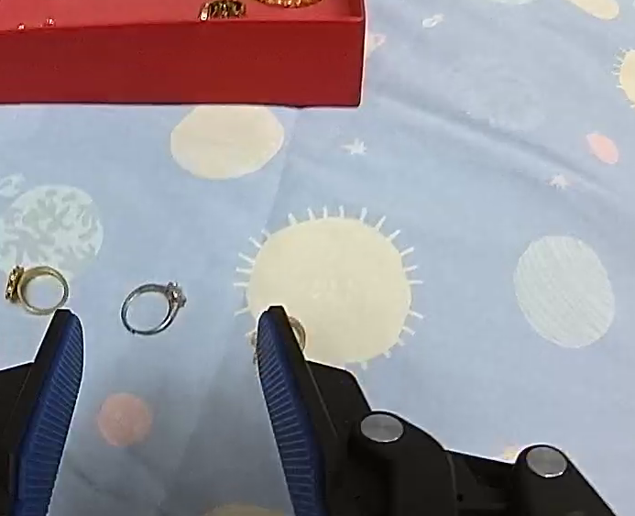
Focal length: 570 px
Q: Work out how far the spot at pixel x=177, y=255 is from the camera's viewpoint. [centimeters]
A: The camera is 21.5cm from the spot at pixel x=177, y=255.
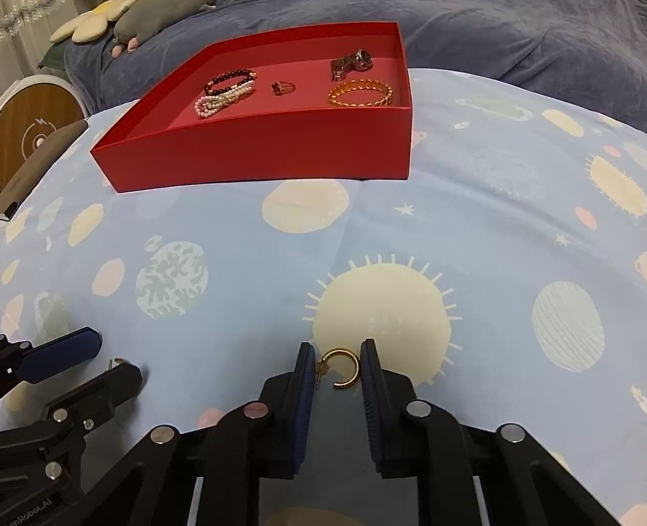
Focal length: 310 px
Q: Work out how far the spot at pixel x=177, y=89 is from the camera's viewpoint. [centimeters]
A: The camera is 28.2cm from the spot at pixel x=177, y=89.
